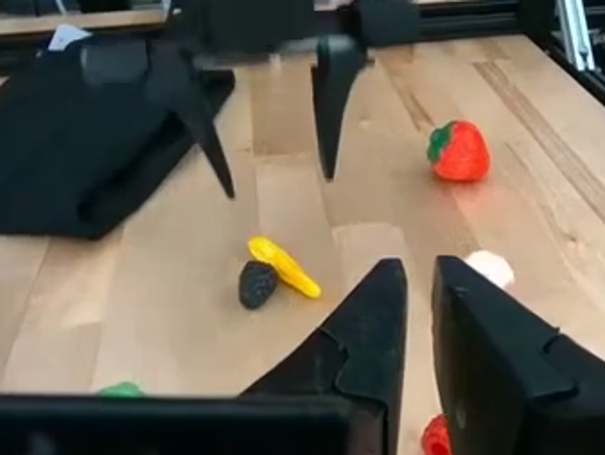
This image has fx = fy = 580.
Quick check: width of the strawberry at 458,150, in centimetres? Reply in plain English. The strawberry at 458,150 measures 4 cm across.
Estimate depth: the strawberry at 458,150. Answer in centimetres. Reply in plain English. The depth of the strawberry at 458,150 is 42 cm.
Find the real distance, not the image one, between the strawberry at 458,150 and the dark berry at 259,276. Answer in centimetres. Reply in plain English. distance from the strawberry at 458,150 to the dark berry at 259,276 is roughly 17 cm
Say the depth of the dark berry. Answer in centimetres. Reply in plain English. The camera sees the dark berry at a depth of 34 cm.
